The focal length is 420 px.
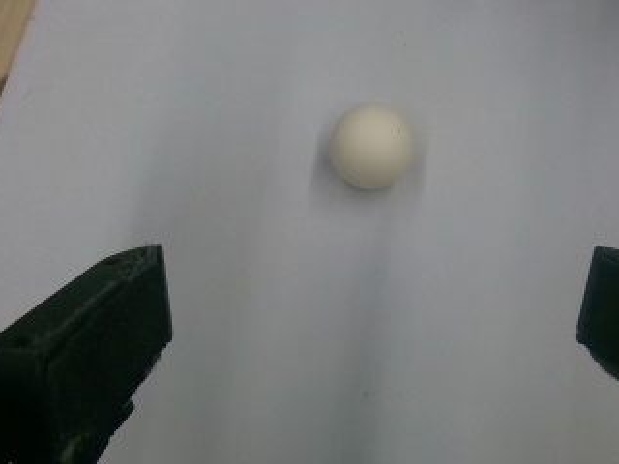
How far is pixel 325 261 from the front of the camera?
8.49 inches

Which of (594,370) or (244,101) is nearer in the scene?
(594,370)

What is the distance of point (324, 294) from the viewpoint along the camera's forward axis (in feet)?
0.694

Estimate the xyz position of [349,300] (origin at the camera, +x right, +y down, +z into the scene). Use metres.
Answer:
(0.020, 0.034, 0.209)

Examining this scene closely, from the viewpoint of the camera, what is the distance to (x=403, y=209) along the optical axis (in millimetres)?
215

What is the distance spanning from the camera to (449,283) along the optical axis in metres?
0.202

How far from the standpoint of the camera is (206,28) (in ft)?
0.881

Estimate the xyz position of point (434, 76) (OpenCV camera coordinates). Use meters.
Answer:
(0.070, -0.088, 0.231)

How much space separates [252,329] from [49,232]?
5.34 inches

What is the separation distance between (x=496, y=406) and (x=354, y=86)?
0.181 meters

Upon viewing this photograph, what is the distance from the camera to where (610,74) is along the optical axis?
21.3 cm

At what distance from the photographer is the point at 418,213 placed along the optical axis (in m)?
0.213

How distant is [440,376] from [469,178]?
0.327ft

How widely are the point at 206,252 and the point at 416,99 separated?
143 millimetres

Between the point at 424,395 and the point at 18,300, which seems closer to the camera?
the point at 424,395

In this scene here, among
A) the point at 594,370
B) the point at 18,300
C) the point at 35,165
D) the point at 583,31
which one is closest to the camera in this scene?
the point at 594,370

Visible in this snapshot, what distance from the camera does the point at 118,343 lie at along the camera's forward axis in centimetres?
7.3

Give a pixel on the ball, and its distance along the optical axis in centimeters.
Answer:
(372, 145), 18.6 centimeters
